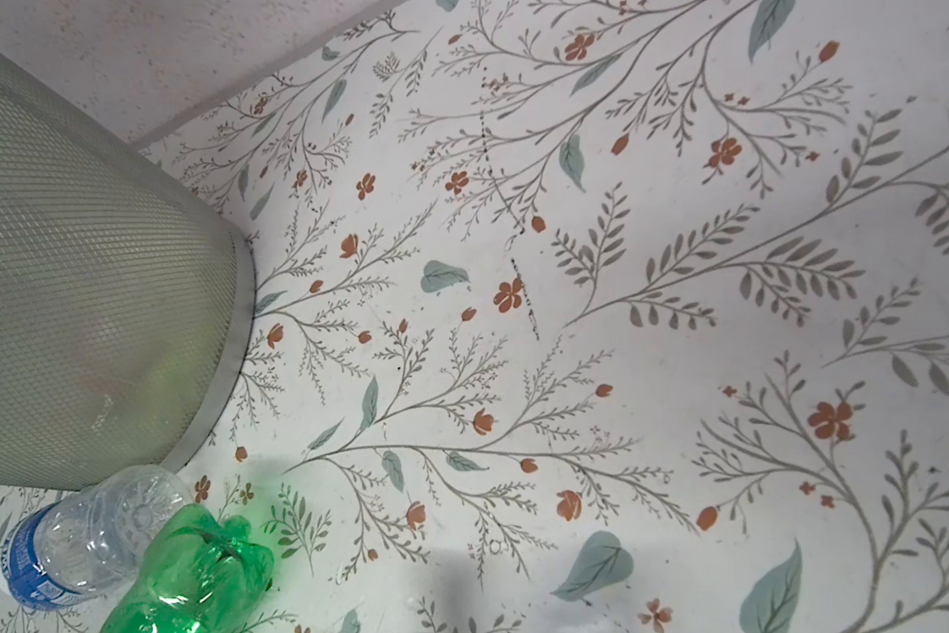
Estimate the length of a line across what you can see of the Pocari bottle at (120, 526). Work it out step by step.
Actual size ≈ 12.3 cm
Edges: (8, 584), (190, 491)
Apparent size = √((190 − 8)² + (584 − 491)²) = 204 px
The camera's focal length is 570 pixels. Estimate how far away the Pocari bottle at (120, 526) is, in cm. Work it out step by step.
Distance from the camera = focal length × actual size ÷ apparent size = 570 × 12.3 ÷ 204 = 34.4 cm
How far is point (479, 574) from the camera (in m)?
0.252
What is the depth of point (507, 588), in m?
0.242
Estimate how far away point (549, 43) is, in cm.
31.8
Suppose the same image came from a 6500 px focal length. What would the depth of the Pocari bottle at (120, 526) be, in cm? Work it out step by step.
Distance from the camera = focal length × actual size ÷ apparent size = 6500 × 12.3 ÷ 204 = 391.9 cm
